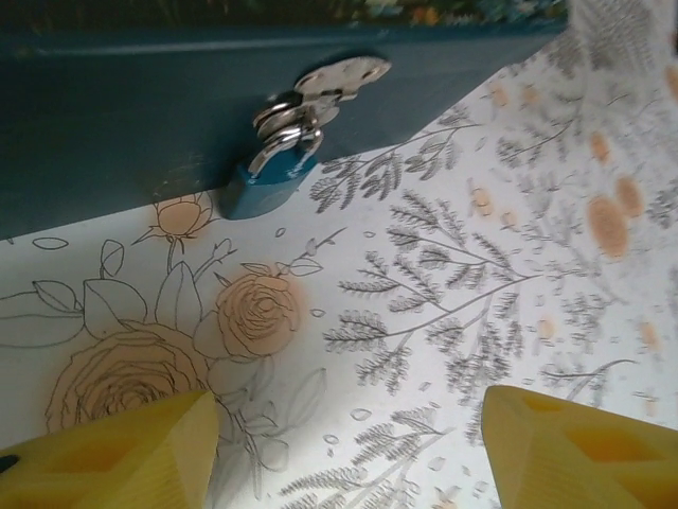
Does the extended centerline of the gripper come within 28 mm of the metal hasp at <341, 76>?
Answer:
no
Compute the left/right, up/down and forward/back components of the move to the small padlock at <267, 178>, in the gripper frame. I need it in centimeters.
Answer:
Shift 2.3 cm left, 4.1 cm up and 4.3 cm forward.
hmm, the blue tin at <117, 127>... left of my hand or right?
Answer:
It's left for the blue tin at <117, 127>.
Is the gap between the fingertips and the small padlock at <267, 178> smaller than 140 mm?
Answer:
yes
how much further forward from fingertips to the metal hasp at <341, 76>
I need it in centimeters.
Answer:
2.2 cm ahead.
